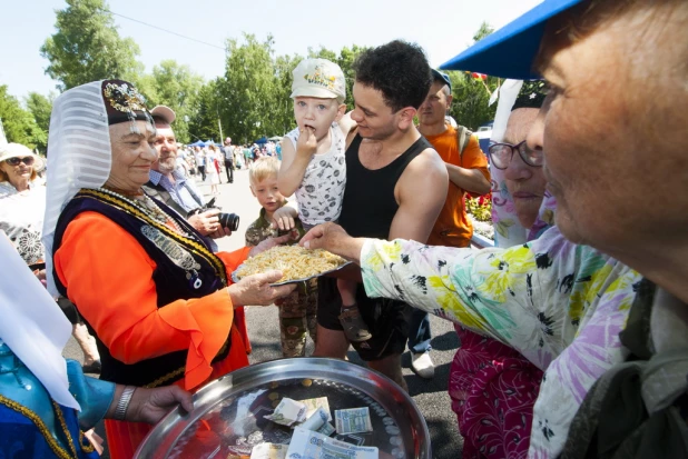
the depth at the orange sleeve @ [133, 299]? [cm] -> 103 cm
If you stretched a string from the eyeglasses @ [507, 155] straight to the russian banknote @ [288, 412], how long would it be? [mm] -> 793 mm
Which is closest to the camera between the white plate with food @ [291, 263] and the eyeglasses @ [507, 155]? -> The eyeglasses
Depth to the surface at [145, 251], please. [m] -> 1.11 m
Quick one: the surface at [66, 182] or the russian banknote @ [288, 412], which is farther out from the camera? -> The surface at [66, 182]
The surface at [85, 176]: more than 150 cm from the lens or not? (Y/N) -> N
